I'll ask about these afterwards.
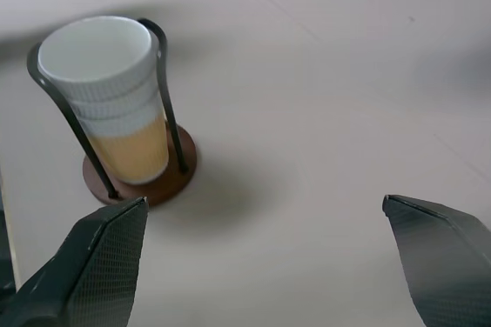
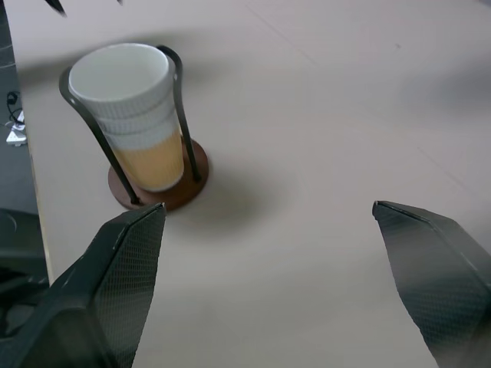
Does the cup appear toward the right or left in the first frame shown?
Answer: left
